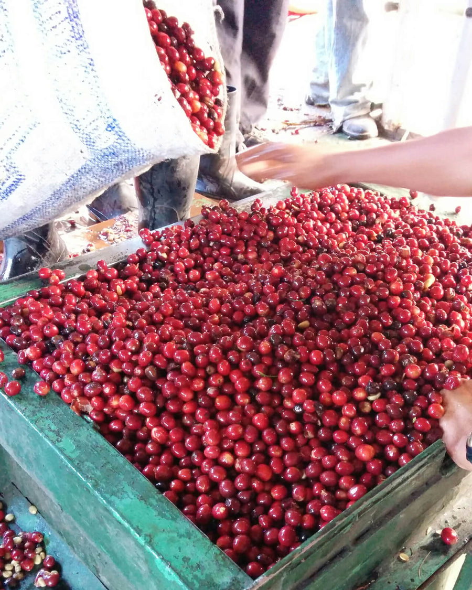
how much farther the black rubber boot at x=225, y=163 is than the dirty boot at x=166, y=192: 29 centimeters
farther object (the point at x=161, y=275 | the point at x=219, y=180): The point at x=219, y=180
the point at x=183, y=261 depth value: 154 centimeters
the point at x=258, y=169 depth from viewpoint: 153 centimeters
